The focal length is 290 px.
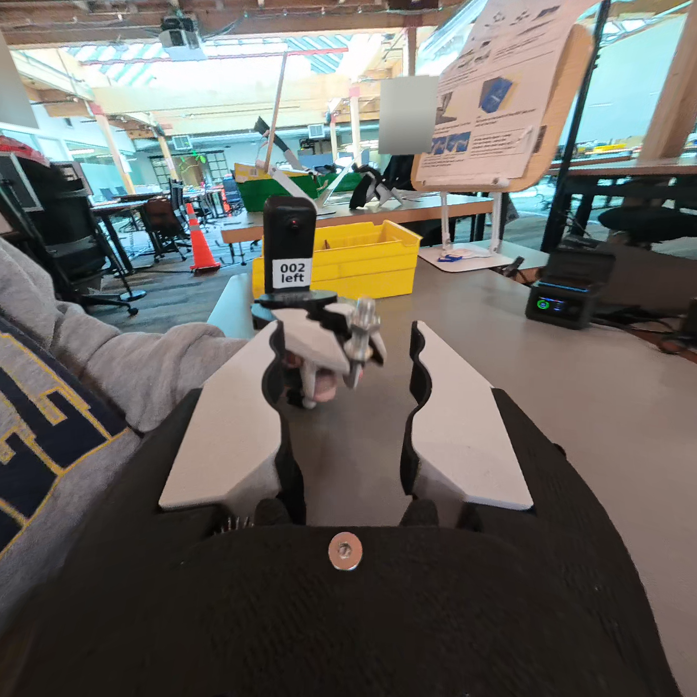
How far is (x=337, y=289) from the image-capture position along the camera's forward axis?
1.691ft

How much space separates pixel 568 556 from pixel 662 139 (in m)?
3.15

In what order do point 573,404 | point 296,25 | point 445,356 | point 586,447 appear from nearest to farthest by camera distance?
1. point 445,356
2. point 586,447
3. point 573,404
4. point 296,25

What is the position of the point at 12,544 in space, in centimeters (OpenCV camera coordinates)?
(-20.2, 11.8, 17.6)

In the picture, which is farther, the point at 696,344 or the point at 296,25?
the point at 296,25

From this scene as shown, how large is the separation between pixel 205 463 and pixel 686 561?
267mm

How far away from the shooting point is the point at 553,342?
37.2 cm

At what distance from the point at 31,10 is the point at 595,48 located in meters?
6.56

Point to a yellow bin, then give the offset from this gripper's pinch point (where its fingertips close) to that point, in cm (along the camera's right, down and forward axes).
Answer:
[358,260], offset (1.7, -13.4, 33.6)

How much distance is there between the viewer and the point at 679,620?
14.8 centimetres

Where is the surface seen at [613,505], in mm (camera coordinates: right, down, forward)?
(180, 107, 199)

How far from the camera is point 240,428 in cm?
7.8

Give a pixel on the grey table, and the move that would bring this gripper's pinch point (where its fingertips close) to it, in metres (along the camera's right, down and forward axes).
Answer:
[565,396], offset (0.215, 0.061, 0.136)

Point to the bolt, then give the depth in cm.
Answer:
(361, 339), 15.6 cm

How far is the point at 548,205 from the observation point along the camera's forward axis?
442.1cm

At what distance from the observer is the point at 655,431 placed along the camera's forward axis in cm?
24.6

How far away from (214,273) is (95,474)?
3548mm

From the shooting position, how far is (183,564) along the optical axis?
0.05 m

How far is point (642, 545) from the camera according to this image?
177 millimetres

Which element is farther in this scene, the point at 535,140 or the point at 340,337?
the point at 535,140
